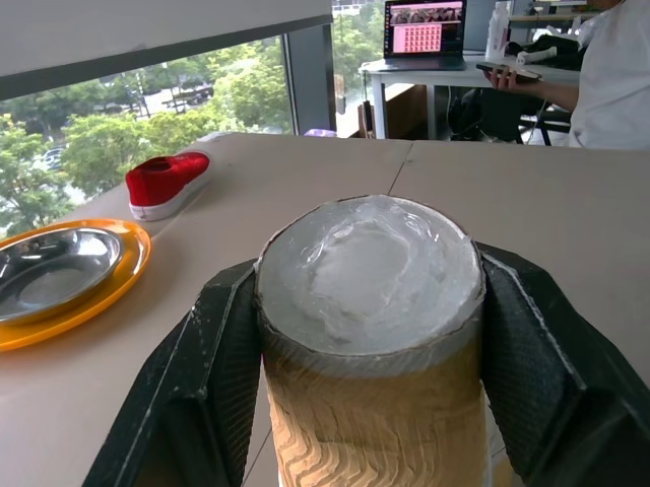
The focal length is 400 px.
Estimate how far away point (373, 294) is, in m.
0.082
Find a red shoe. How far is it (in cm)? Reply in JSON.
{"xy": [169, 182], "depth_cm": 54.4}
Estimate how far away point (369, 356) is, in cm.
7.1
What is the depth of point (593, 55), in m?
1.093
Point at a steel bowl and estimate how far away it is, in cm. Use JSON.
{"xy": [47, 270], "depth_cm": 44.7}
